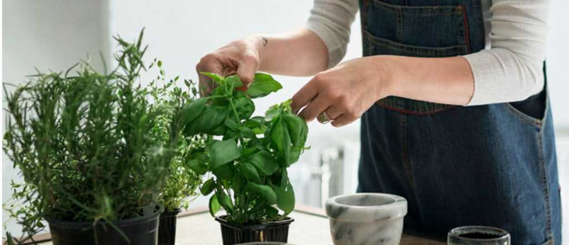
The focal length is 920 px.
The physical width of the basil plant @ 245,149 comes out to 6.5 inches.
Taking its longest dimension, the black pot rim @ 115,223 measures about 5.5 inches.
